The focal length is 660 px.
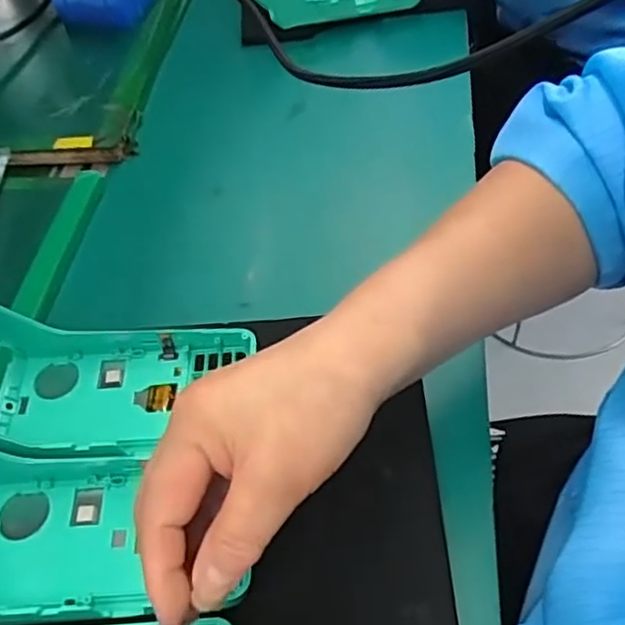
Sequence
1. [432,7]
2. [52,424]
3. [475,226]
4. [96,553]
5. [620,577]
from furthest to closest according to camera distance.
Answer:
[432,7] > [52,424] > [96,553] > [475,226] > [620,577]

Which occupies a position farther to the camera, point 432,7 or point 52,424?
point 432,7

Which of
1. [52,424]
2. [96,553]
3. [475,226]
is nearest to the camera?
[475,226]

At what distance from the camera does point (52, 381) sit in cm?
40.6

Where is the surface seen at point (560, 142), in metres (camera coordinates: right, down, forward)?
(0.120, -0.082, 0.314)

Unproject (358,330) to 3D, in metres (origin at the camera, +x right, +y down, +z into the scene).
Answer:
(0.018, 0.007, 0.262)

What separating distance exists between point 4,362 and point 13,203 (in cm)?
16.8

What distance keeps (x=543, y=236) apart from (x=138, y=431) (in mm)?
240

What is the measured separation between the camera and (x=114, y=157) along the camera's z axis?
547 mm

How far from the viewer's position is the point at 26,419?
1.276ft

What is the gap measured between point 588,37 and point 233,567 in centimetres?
73.3

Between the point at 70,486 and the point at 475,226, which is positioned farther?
the point at 70,486

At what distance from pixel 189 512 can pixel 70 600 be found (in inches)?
4.89

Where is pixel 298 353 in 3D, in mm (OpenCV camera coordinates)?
(-5, 16, 258)

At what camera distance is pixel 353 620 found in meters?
0.311

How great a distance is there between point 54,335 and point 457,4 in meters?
0.507

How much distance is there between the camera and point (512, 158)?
328 mm

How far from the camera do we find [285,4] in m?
0.618

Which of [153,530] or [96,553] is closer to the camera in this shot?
[153,530]

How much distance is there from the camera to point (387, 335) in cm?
26.0

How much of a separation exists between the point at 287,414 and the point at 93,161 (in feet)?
1.292

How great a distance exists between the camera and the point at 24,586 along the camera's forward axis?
13.03 inches

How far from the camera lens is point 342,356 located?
252mm
